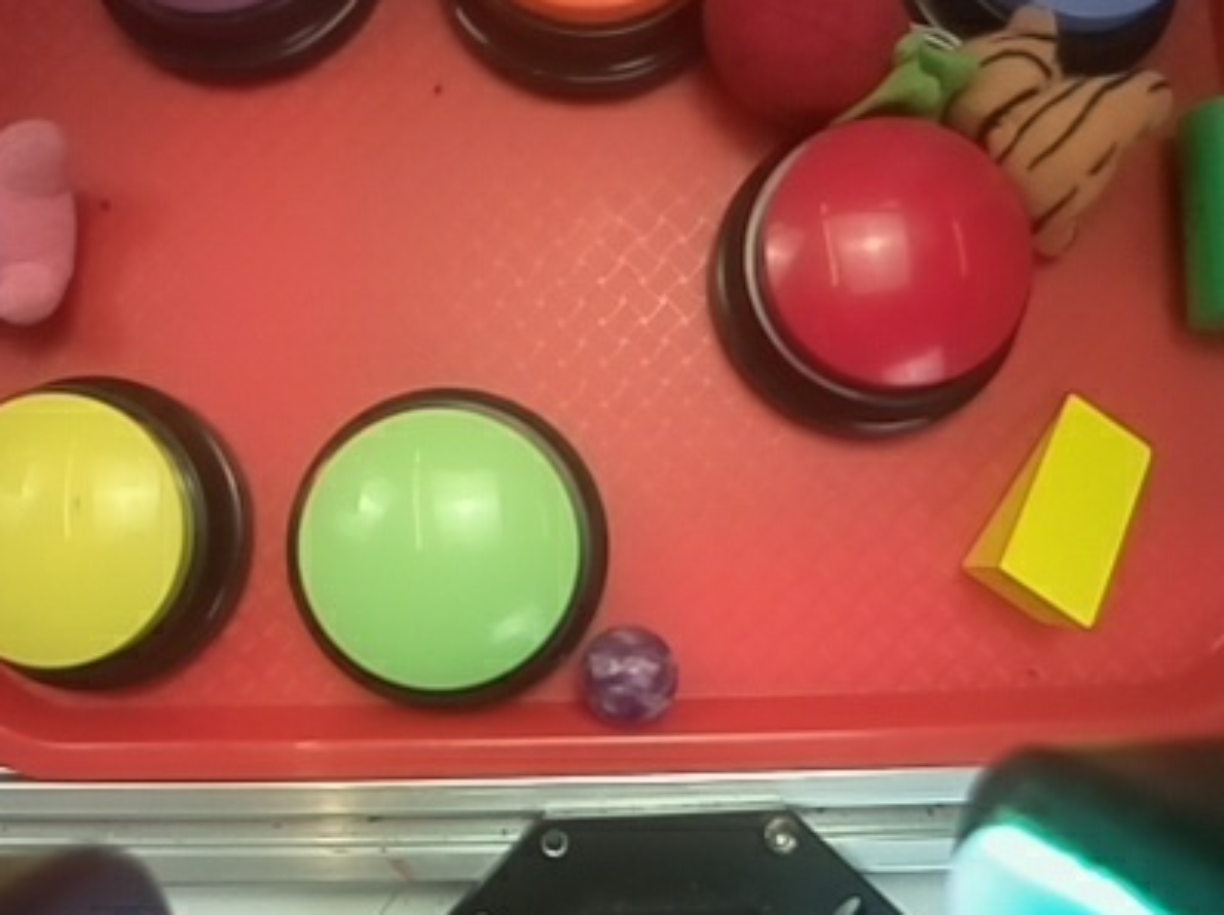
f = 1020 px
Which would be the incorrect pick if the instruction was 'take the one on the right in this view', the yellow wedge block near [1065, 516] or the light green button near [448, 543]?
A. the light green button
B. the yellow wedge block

A

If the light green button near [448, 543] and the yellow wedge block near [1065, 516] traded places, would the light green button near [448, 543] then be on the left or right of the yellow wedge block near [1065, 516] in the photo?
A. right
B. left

A

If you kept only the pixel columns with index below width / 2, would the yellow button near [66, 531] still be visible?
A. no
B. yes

B

